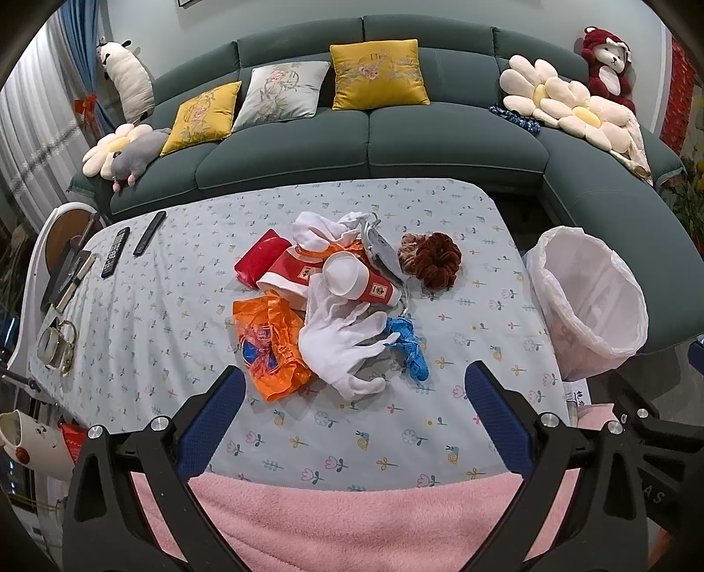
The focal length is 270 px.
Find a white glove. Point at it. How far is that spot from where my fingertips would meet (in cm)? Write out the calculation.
Where the fingertips would meet: at (352, 356), depth ≈ 13.1 cm
White glove: at (331, 334), depth ≈ 29.6 cm
Forward = object depth − fingertip depth = 29.6 − 13.1 = 16.5 cm
Right of the fingertips ≈ -2.4 cm
Down from the fingertips ≈ 2.0 cm
Distance = √(forward² + right² + down²) = √(16.5² + (-2.4)² + 2.0²) = 16.8 cm
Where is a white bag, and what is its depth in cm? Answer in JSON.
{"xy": [580, 283], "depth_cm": 41.4}
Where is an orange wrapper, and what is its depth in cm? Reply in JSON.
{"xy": [267, 326], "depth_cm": 33.8}
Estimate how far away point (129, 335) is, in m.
0.358
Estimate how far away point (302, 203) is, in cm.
52.3
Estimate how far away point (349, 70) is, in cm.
94.8
